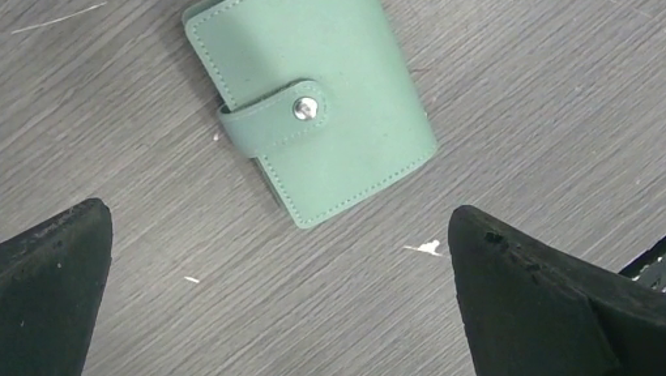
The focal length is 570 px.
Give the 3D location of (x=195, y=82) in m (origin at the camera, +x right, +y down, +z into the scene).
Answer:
(-0.058, -0.044, 0.229)

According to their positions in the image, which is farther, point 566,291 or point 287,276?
point 287,276

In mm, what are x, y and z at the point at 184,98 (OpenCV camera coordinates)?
(-62, -37, 230)

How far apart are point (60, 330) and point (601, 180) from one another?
292 mm

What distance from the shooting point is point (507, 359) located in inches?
4.44

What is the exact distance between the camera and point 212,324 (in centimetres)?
27.4

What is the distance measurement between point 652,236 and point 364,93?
8.68 inches

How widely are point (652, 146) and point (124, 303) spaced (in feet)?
0.952

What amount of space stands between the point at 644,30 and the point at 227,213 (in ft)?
0.753

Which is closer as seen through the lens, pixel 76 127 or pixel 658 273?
pixel 76 127

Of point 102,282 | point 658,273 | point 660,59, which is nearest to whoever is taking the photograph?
point 102,282

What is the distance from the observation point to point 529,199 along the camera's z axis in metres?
0.309

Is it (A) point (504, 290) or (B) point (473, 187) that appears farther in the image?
(B) point (473, 187)

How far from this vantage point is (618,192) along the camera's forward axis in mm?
329

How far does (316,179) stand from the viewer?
0.242 metres

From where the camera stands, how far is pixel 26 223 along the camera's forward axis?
0.228 metres

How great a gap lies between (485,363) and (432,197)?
6.60 inches

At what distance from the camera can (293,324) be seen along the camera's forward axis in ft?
0.951

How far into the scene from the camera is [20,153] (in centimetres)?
21.7

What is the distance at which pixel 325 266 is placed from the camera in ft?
0.930

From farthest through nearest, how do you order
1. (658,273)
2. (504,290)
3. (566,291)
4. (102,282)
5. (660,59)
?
(658,273)
(660,59)
(102,282)
(504,290)
(566,291)

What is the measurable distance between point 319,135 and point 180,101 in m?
0.060

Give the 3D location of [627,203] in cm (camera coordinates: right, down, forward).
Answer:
(16.6, 0.8, 33.4)
